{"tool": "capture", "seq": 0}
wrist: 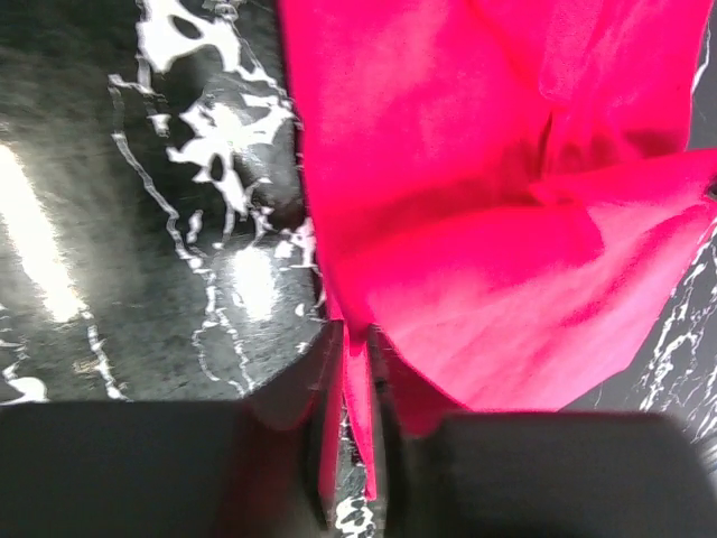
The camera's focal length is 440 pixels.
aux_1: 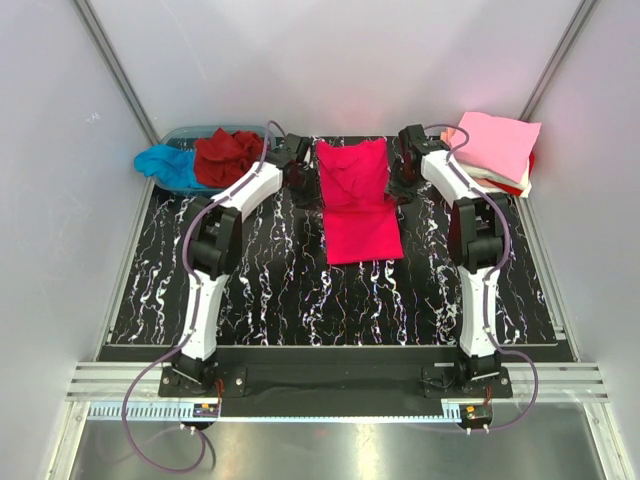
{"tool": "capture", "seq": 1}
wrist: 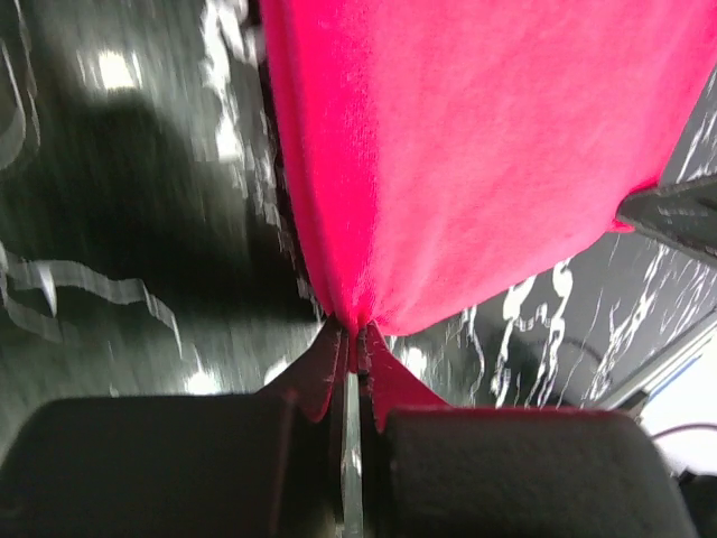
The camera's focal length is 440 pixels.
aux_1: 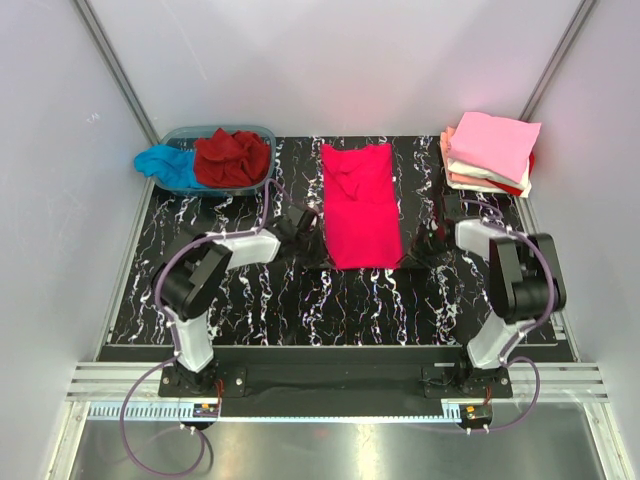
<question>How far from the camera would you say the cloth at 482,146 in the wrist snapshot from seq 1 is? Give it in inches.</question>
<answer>5.7 inches</answer>
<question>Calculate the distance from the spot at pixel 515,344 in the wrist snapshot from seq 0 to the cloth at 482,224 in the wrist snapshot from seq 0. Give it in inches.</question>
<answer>3.7 inches</answer>
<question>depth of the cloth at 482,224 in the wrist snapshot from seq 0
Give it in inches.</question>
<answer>7.7 inches</answer>
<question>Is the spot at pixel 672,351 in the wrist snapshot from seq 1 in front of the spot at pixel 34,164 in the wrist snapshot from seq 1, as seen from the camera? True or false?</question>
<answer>false</answer>
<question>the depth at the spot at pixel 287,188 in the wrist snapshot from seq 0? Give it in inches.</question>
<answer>6.5 inches</answer>
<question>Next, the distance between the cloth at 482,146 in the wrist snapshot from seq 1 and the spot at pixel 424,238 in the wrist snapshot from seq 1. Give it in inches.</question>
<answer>1.4 inches</answer>
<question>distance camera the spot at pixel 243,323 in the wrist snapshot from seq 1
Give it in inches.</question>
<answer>5.2 inches</answer>
